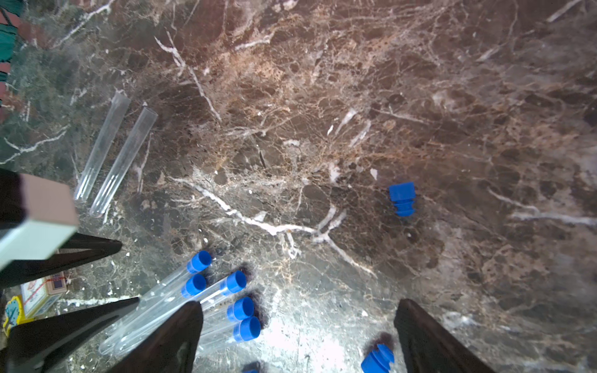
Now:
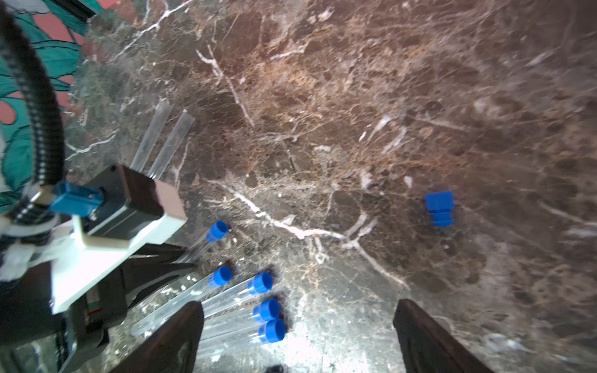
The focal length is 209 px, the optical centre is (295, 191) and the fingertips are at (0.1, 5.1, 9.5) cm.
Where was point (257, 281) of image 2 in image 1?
[231, 281]
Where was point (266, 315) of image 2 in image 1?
[240, 314]
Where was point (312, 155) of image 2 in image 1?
[282, 149]
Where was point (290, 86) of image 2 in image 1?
[257, 78]
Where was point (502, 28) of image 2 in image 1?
[456, 24]
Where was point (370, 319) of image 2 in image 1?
[341, 308]
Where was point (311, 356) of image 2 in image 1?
[287, 350]
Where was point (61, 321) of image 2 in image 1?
out of view
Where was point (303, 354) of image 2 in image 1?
[279, 348]
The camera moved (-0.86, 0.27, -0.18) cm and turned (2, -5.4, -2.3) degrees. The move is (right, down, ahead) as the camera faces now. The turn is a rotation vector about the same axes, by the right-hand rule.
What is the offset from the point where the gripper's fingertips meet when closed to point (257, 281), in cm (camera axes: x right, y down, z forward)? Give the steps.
Same point in image 1: (231, 281)
Lens distortion: small
Without the rotation = (231, 281) rotated by (-2, 5.4, 2.3) degrees = (248, 285)
Disparity in x = 248 - 257 = -9 px, too small to triangulate
Depth ≈ 18.3 cm
Right of the camera ≈ -3.3 cm
Down from the camera ≈ 7.4 cm
Offset = (right, down, depth) - fingertips = (-3.3, 7.4, 18.3) - (0.1, 5.1, 9.5) = (-3.4, 2.3, 8.8) cm
Between the fingers? no
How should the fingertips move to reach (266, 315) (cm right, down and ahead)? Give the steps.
Same point in image 1: (240, 314)
Lens distortion: small
Without the rotation = (240, 314) rotated by (-2, 5.4, 2.3) degrees = (255, 319)
Disparity in x = 255 - 266 = -11 px
Pixels from centre = 255 - 295 = -40 px
Depth = (focal length * move right - pixels from centre * move ahead) / disparity = (209 * (-0.86) - (-40) * (-0.18)) / (-11) = (-179.74 - 7.2) / (-11) = -186.94 / (-11) = 17.0 cm
Right of the camera ≈ -2.4 cm
Down from the camera ≈ 9.4 cm
Offset = (right, down, depth) - fingertips = (-2.4, 9.4, 17.0) - (0.1, 5.1, 9.5) = (-2.5, 4.3, 7.5) cm
Between the fingers? no
